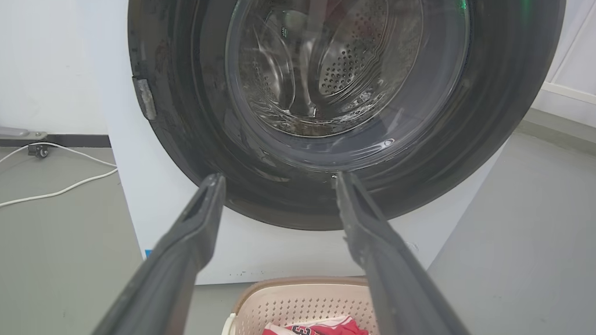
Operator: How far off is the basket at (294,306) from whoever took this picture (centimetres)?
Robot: Estimated at 52.0 cm.
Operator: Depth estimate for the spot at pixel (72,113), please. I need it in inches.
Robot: Roughly 36.6 in.
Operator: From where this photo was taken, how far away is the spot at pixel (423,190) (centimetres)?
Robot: I'd estimate 45.8 cm.
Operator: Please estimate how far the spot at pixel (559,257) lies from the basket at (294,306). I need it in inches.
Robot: I get 31.4 in.
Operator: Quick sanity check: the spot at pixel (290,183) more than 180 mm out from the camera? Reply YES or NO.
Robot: YES.
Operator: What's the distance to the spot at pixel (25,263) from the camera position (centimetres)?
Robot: It's about 61.3 cm away.
